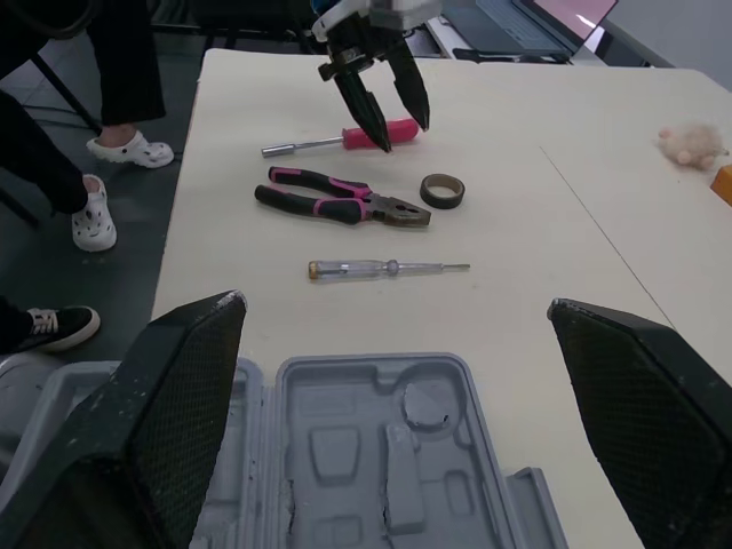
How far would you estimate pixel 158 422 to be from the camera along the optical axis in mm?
61

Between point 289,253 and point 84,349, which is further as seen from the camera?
point 84,349

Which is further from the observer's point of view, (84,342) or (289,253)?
(84,342)

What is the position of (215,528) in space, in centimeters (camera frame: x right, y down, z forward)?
(-7.2, 11.9, 21.4)

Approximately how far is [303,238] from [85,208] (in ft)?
3.32

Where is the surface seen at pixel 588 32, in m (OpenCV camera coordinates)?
(0.458, -0.506, 0.903)

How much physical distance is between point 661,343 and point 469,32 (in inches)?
40.09

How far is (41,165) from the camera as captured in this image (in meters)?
1.01

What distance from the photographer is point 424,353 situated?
286 mm

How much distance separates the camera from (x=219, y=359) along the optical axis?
3.36 inches

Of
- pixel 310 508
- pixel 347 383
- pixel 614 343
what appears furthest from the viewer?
pixel 347 383

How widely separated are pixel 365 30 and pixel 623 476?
0.36 m

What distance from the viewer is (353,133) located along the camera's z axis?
0.45 meters

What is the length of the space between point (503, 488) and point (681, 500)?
188 millimetres

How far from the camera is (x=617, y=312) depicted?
8.5 cm

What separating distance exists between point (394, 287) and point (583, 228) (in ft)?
0.69

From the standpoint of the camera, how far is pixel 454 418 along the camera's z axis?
0.871 ft

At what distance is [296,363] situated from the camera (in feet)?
0.90

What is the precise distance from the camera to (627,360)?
0.07 meters

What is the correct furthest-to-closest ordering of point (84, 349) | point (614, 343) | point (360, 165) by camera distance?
1. point (84, 349)
2. point (360, 165)
3. point (614, 343)

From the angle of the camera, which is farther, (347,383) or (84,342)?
(84,342)

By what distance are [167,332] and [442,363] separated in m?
0.23

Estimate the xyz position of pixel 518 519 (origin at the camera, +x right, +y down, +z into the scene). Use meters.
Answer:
(0.077, 0.120, 0.223)
